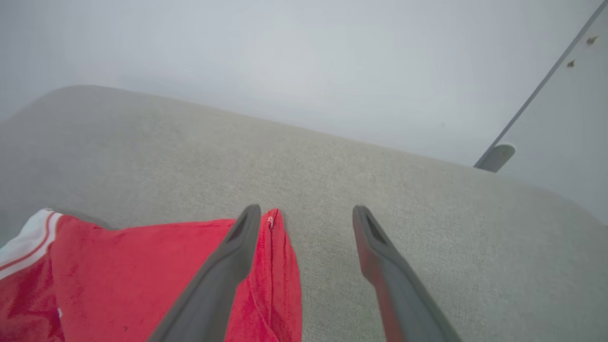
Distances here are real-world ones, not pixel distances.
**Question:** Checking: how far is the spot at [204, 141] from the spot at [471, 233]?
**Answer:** 14.5 in

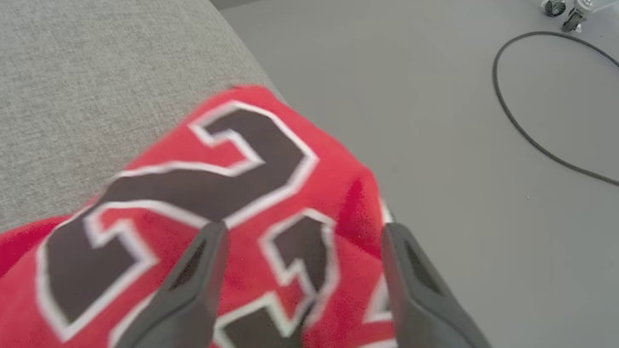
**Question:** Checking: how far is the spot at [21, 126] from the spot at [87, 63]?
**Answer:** 1.8 in

